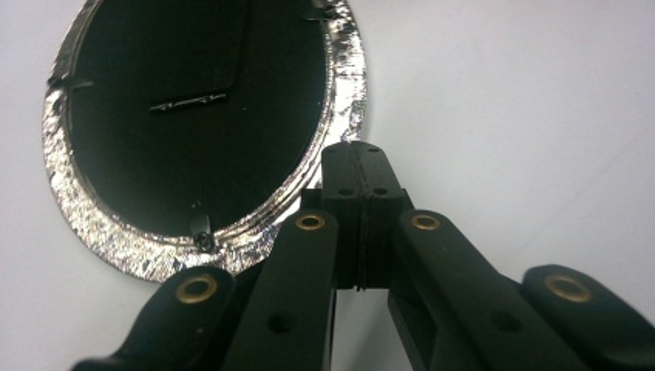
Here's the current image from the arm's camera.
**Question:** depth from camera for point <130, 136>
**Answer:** 113 mm

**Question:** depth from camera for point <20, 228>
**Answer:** 116 mm

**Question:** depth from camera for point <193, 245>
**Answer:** 97 mm

